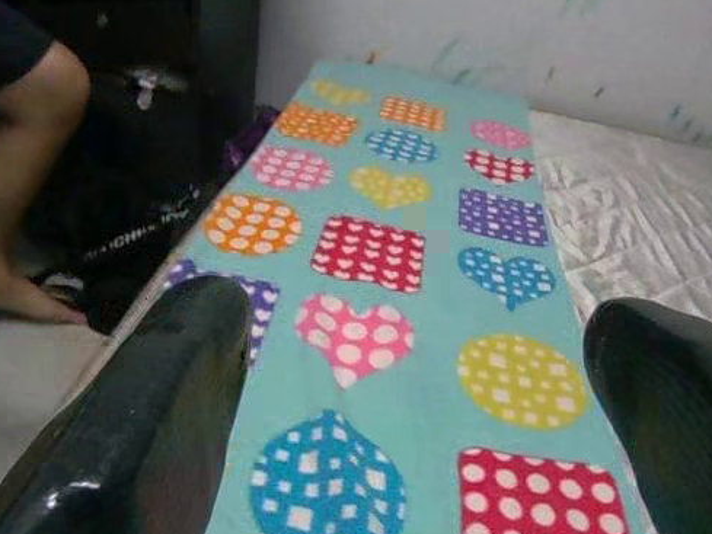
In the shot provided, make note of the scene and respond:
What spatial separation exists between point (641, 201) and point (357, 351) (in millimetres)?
685

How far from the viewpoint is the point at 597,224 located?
35.93 inches

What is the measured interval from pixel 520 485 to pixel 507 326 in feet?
0.712

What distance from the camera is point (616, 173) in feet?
3.651

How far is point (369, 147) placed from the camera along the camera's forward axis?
39.30 inches

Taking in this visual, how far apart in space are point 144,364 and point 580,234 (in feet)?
2.900

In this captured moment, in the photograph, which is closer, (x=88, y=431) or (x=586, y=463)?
(x=88, y=431)

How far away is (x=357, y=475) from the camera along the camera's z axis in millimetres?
468

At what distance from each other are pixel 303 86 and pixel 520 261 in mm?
609

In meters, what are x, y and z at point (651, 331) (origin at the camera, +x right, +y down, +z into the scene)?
(0.042, 0.009, 0.081)

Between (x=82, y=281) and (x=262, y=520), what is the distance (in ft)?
2.862

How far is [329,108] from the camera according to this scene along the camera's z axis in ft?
3.634

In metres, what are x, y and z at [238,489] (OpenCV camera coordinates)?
(-0.088, 0.167, 0.443)

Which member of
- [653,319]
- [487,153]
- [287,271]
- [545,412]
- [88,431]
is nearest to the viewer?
[88,431]

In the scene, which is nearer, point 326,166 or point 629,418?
point 629,418

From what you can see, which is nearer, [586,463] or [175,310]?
[175,310]

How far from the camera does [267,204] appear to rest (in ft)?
2.628

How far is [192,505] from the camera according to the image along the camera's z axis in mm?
76

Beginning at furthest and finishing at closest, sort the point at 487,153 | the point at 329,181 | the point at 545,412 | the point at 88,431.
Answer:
the point at 487,153 > the point at 329,181 > the point at 545,412 > the point at 88,431

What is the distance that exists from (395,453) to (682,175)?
3.221ft

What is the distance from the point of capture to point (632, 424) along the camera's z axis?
8.7 centimetres

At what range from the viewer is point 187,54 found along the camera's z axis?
106.9 centimetres

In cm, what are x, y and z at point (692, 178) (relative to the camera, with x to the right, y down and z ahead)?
(67.9, -18.0, 116.1)
